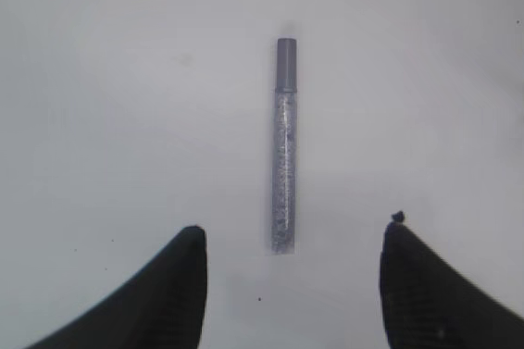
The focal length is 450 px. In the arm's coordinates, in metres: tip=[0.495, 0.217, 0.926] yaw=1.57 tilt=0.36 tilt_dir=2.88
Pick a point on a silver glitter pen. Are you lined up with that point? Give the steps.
Silver glitter pen: at (286, 90)
Spot straight below the gripper: (266, 189)
Offset right in the image ≈ 0.011 m
Offset up in the image ≈ 0.061 m
Image right, in the arm's axes = (cos(yaw), sin(yaw)) = (cos(1.57), sin(1.57)) = (0.001, 1.000)
Image up, in the arm's axes = (-sin(yaw), cos(yaw)) = (-1.000, 0.001)
Move = offset right × image right + offset up × image up = 0.011 × (0.001, 1.000) + 0.061 × (-1.000, 0.001) = (-0.061, 0.011) m
Target = tip + move = (0.495, 0.217) + (-0.061, 0.011) = (0.434, 0.228) m
Distance to move = √((-0.061)² + 0.011²) = 0.062 m
Lined up (within 0.02 m)? 0.062 ≥ 0.02, so no
